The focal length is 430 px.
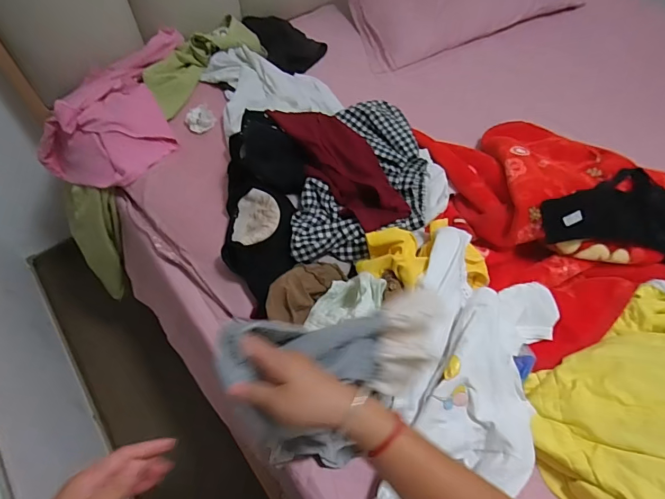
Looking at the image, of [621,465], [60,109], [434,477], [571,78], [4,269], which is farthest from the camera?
[4,269]

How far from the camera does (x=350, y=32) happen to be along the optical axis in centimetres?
125.5

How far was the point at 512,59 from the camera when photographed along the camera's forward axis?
1.243 metres

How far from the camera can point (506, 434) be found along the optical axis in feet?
2.021

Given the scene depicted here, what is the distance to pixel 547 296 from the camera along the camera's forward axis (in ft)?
2.475

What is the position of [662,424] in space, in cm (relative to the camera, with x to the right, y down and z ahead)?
(47.0, 24.9, 60.6)

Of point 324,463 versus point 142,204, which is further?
point 142,204

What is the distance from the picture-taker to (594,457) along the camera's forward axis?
24.18 inches

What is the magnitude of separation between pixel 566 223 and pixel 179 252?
72.8 cm

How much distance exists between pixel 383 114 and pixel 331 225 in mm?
266

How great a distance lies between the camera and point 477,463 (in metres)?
0.615

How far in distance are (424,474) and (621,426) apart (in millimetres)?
464

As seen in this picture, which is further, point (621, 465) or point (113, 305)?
point (113, 305)

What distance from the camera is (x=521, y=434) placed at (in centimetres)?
62.4

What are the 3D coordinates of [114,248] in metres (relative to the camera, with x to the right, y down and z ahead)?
(-0.535, -0.003, 1.041)

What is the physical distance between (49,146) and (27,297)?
62.7 centimetres

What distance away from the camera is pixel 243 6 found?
118.7cm

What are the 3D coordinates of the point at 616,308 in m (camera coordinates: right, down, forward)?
(0.509, 0.106, 0.763)

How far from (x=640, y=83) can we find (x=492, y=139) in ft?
1.889

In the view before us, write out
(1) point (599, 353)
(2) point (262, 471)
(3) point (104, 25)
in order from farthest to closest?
(3) point (104, 25) → (2) point (262, 471) → (1) point (599, 353)

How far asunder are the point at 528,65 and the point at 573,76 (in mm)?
126

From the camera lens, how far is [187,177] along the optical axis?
902 mm

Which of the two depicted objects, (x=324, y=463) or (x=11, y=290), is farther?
(x=11, y=290)
